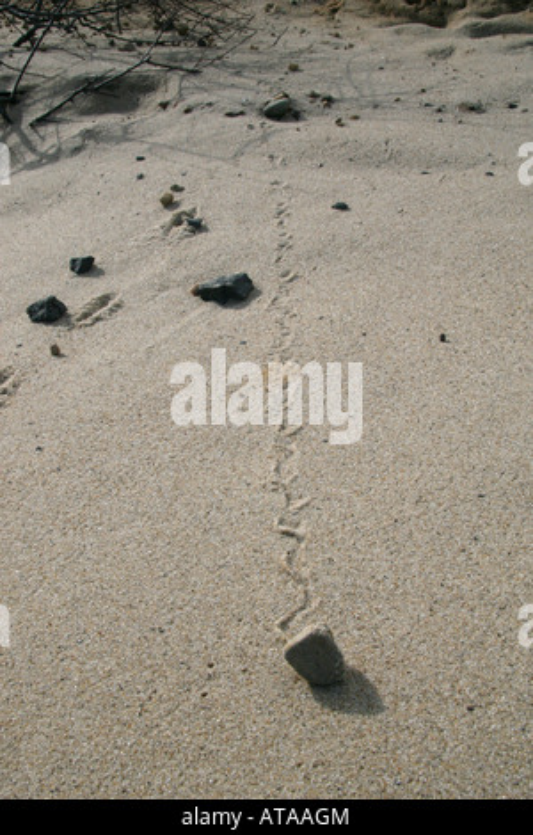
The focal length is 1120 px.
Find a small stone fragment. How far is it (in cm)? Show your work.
Pixel: (317, 656)
Endpoints: (297, 635), (336, 683)
Size in the image = √((336 − 297)² + (683 − 635)²) = 62 px
Real size ≈ 5.0 cm
Depth = focal length × real size / size in the image = 1120 × 5.0 / 62 = 90.3 cm
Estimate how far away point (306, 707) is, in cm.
90.4
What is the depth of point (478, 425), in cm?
114.7
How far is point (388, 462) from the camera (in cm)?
111.2
